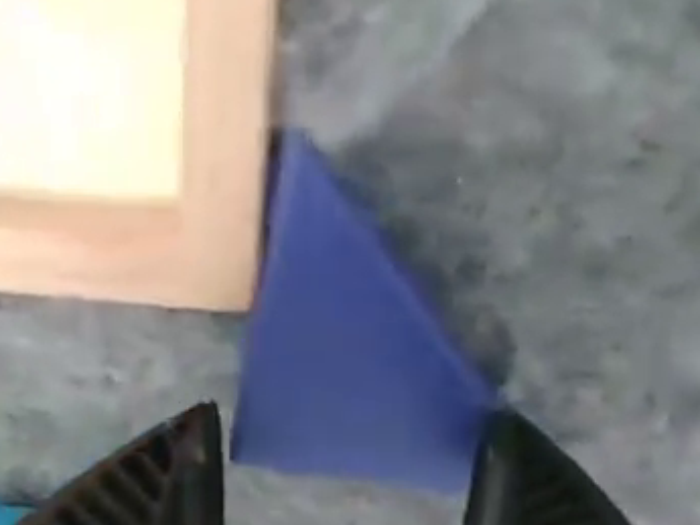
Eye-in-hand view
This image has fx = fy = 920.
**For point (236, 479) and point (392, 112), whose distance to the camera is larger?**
point (236, 479)

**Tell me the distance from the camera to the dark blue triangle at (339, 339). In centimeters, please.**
11.9

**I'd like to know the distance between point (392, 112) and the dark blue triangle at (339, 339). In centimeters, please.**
2.9

